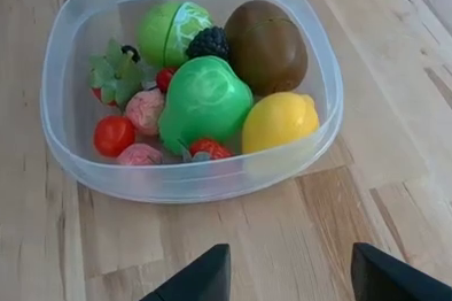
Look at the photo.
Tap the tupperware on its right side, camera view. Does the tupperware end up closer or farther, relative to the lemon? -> farther
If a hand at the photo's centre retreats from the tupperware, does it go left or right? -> right
